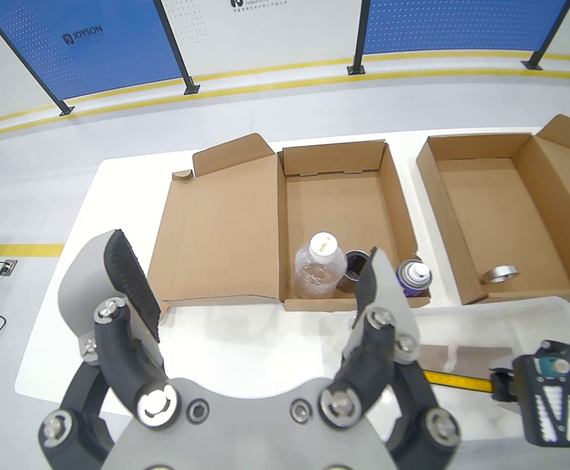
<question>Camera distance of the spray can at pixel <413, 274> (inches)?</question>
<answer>13.2 in, roughly.</answer>
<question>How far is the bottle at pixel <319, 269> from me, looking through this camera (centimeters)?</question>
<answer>It's about 30.2 cm away.</answer>
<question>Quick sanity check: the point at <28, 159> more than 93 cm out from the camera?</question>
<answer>Yes.</answer>
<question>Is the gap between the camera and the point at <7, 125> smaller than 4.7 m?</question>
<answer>Yes.</answer>
